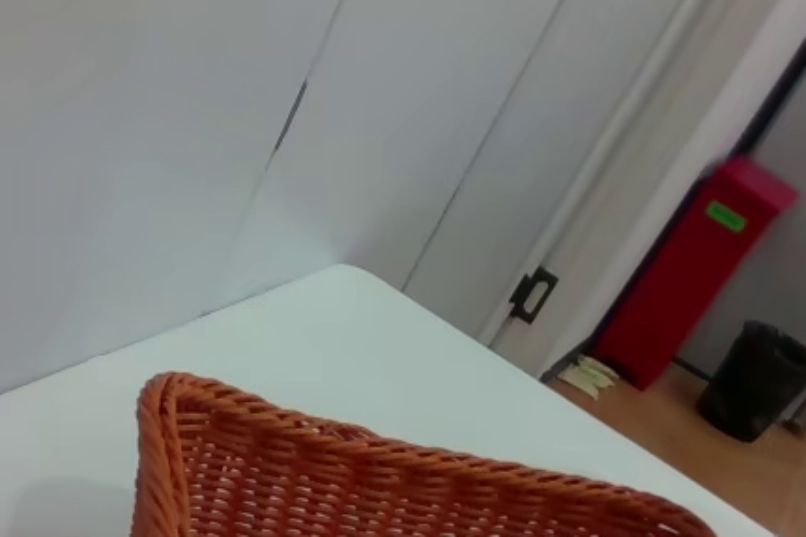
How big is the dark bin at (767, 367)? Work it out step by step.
Actual size ≈ 31.3 cm
Opposite edges: (729, 433), (789, 336)
Size in pixels = √((789 - 729)² + (433 - 336)²) = 114 px
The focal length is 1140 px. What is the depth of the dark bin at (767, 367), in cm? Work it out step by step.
Distance from the camera = focal length · actual size / size in pixels = 1140 · 31.3 / 114 = 313.0 cm
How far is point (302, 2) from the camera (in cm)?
61.3
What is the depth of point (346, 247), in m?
0.930
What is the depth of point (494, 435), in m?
0.769
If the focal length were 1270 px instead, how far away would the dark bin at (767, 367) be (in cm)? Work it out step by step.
Distance from the camera = focal length · actual size / size in pixels = 1270 · 31.3 / 114 = 348.7 cm
